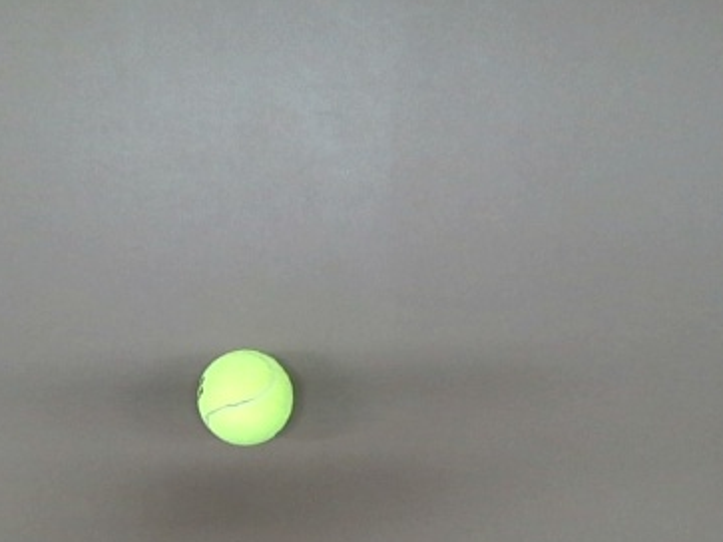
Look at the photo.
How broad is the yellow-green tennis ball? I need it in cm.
6.2 centimeters
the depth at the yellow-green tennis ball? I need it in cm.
50.0 centimeters
